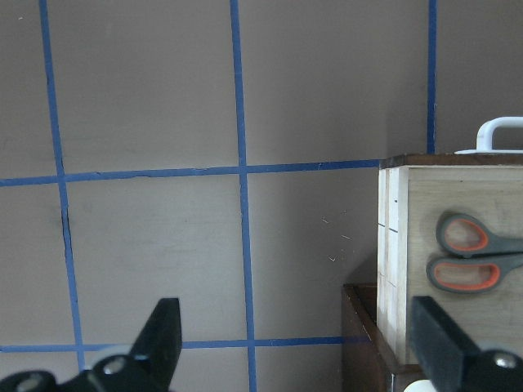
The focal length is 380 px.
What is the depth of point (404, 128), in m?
0.487
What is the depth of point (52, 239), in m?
0.511
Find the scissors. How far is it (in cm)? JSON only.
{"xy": [489, 256], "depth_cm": 35.4}
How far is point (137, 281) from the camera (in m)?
0.511
